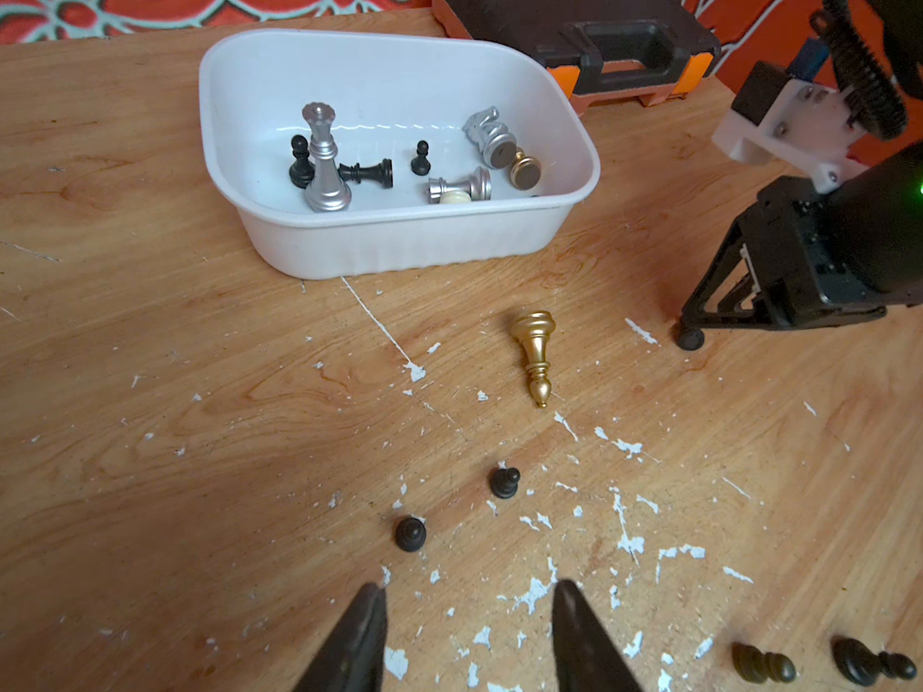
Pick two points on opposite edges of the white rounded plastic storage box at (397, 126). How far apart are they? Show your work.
True span ≈ 16.7 cm
Endpoints: (387, 35), (414, 266)
Span in the image = √((414 - 387)² + (266 - 35)²) = 233 px
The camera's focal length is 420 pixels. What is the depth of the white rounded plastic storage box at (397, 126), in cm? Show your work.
Distance from the camera = focal length · true span / span in the image = 420 · 16.7 / 233 = 30.1 cm
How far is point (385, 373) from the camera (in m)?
0.258
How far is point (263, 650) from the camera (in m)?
0.186
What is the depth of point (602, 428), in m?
0.273
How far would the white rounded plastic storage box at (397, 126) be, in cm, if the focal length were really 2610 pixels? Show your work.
Distance from the camera = focal length · true span / span in the image = 2610 · 16.7 / 233 = 187.1 cm
